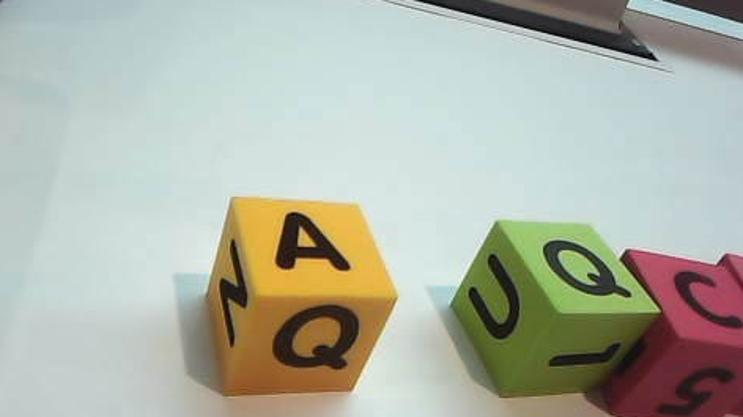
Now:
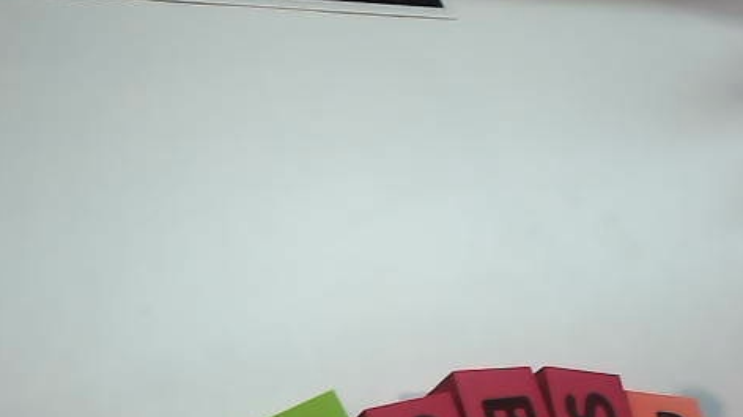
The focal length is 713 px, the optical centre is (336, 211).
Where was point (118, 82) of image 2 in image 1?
[358, 38]
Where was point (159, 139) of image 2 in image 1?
[392, 77]
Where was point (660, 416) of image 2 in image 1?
out of view
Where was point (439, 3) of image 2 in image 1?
[654, 58]
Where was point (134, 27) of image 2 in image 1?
[374, 12]
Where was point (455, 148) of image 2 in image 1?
[684, 152]
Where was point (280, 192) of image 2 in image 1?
[506, 136]
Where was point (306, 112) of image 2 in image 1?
[528, 93]
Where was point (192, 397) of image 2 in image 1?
[420, 247]
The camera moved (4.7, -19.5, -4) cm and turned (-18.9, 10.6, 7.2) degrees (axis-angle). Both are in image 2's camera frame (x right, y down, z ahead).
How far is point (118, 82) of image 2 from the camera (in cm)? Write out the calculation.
In image 1: (358, 38)
Lens distortion: small
Without the rotation = (358, 38) rotated by (18.9, -10.6, -7.2) degrees = (175, -242)
Shift in y = -242 - 82 = -324 px
Pixels from centre = -242 - 211 = -453 px
Depth = (focal length * move down - pixels from centre * move ahead) / shift = (713 * (-19.5) - (-453) * (-4)) / (-324) = (-13903.5 - 1812) / (-324) = -15715.5 / (-324) = 48.5 cm
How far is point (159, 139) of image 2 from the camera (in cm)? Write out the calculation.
In image 1: (392, 77)
Lens distortion: small
Without the rotation = (392, 77) rotated by (18.9, -10.6, -7.2) degrees = (221, -193)
Shift in y = -193 - 139 = -332 px
Pixels from centre = -193 - 211 = -404 px
Depth = (focal length * move down - pixels from centre * move ahead) / shift = (713 * (-19.5) - (-404) * (-4)) / (-332) = (-13903.5 - 1616) / (-332) = -15519.5 / (-332) = 46.7 cm
